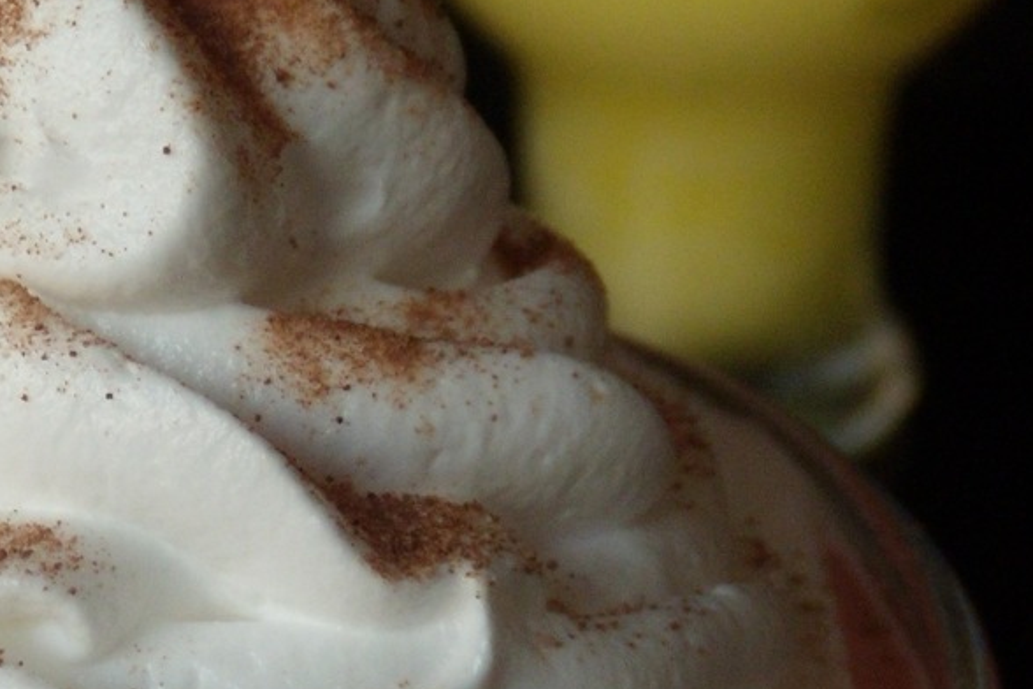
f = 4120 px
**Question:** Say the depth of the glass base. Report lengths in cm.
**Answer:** 52.5 cm

